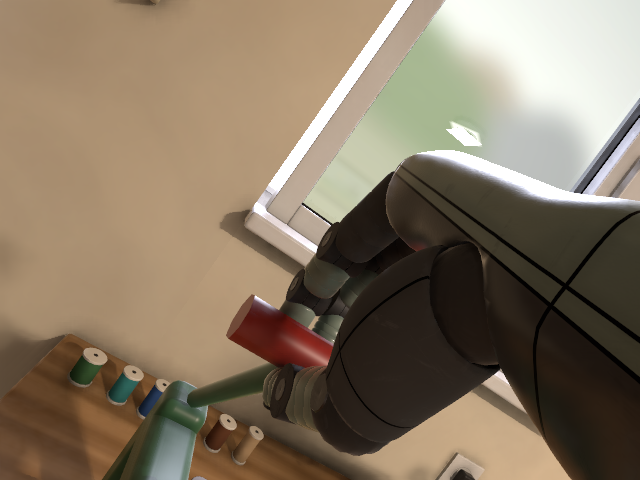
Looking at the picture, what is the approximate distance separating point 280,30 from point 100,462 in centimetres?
66.6

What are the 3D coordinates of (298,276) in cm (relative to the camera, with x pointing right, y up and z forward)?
(-1.1, -1.9, 20.8)

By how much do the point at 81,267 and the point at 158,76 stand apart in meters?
0.335

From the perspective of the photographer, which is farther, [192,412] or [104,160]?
[104,160]

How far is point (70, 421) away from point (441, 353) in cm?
60.1

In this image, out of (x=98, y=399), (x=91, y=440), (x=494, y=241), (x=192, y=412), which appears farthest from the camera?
(x=98, y=399)

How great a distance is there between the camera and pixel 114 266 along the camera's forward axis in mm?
684

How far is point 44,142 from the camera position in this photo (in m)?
0.631

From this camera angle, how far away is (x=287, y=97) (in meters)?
0.680

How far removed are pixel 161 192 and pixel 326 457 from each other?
0.605 meters

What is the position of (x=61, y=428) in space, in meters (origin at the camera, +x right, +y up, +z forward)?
(-0.325, -0.237, 0.513)

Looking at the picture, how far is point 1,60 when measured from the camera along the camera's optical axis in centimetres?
60.1

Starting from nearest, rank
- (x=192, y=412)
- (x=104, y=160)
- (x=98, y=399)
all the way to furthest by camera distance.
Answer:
1. (x=192, y=412)
2. (x=98, y=399)
3. (x=104, y=160)

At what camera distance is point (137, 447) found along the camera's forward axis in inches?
13.53

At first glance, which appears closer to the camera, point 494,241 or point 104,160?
point 494,241

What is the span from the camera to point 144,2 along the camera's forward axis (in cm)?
61.9

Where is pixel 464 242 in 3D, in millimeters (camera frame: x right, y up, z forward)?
(36, -1, 101)

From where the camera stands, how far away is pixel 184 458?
336 mm

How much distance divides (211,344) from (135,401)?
0.491ft

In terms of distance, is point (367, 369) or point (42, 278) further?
point (42, 278)

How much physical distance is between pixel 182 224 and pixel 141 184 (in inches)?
3.56

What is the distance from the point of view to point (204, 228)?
697 mm

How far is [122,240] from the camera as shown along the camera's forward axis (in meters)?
0.678
